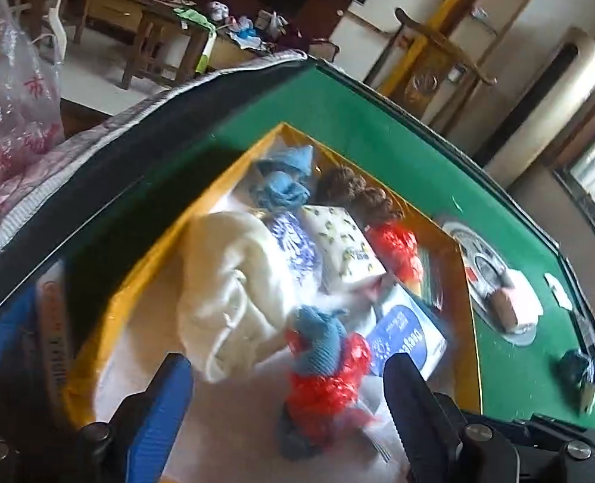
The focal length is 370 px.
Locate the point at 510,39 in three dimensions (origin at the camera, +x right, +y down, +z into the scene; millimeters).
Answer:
(1351, -1303, 1785)

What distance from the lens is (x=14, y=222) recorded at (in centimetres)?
16.1

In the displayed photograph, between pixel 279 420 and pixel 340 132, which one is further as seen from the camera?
pixel 340 132

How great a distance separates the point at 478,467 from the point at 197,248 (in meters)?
0.164

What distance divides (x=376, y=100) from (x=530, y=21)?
1.934 m

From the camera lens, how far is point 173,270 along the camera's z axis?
0.201 m

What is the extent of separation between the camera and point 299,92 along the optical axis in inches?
22.05

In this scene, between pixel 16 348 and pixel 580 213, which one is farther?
pixel 580 213

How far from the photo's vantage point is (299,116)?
0.484m

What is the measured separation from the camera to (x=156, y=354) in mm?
168

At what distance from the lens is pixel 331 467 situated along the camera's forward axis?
0.167 meters

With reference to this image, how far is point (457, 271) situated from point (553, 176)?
2.145 meters

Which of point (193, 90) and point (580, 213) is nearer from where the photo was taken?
point (193, 90)

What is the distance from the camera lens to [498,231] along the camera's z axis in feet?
2.039

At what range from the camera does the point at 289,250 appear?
23.9 cm

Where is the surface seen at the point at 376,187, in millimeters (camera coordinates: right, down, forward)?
(78, -55, 357)

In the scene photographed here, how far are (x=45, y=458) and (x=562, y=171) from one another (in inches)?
101.77

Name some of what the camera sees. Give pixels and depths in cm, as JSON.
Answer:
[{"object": "blue-labelled wipes pack", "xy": [410, 338], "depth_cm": 24.4}, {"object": "yellow box", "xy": [470, 326], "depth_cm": 27.1}]
